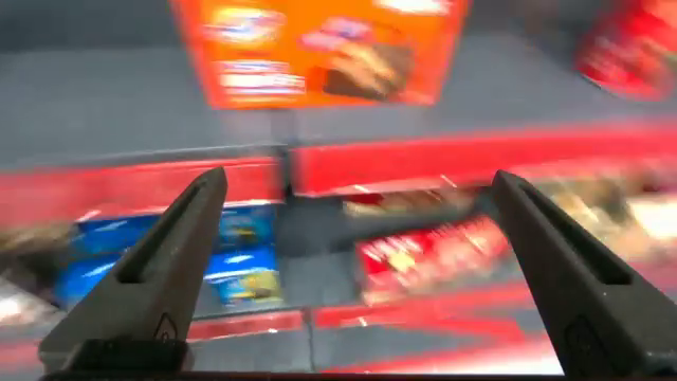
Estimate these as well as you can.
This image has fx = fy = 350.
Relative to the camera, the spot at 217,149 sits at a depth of 27 centimetres.
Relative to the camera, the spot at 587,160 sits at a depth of 31 centimetres.
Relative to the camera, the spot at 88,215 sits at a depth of 27 centimetres.
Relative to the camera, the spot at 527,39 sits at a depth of 36 centimetres.
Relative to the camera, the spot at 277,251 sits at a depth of 65 centimetres.
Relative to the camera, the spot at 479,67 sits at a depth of 33 centimetres.
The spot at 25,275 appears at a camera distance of 53 centimetres.
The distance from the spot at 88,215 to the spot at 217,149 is 11 centimetres.
